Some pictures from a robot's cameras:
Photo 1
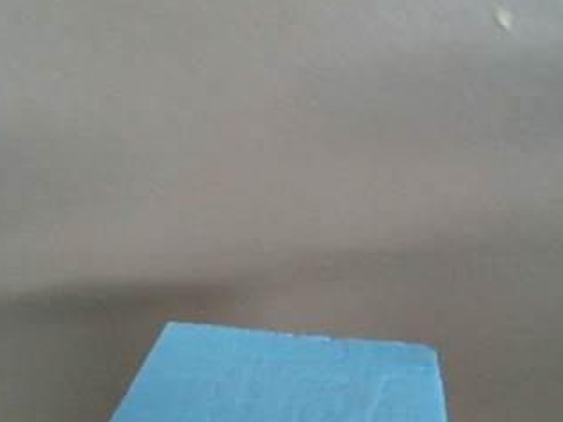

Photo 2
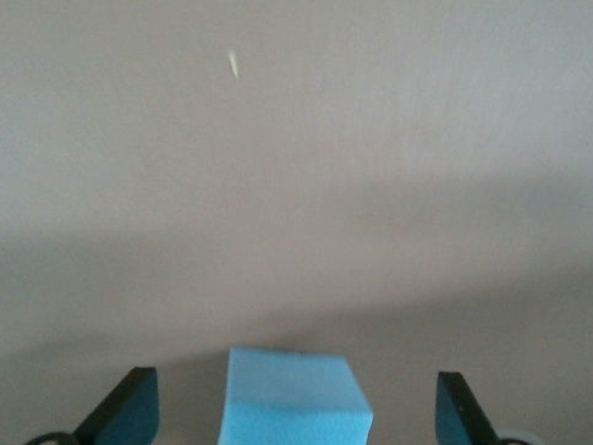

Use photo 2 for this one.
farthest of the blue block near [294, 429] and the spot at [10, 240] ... the spot at [10, 240]
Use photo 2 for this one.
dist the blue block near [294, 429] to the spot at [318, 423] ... 0.9 cm
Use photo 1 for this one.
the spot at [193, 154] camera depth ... 23.5 cm
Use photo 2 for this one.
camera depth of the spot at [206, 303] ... 23.3 cm
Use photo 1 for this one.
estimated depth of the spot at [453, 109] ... 24.3 cm
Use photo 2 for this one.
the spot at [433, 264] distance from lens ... 24.4 cm
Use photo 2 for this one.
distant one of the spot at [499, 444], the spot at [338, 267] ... the spot at [338, 267]
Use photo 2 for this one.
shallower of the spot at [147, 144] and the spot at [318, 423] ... the spot at [318, 423]
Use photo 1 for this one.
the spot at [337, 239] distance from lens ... 24.7 cm
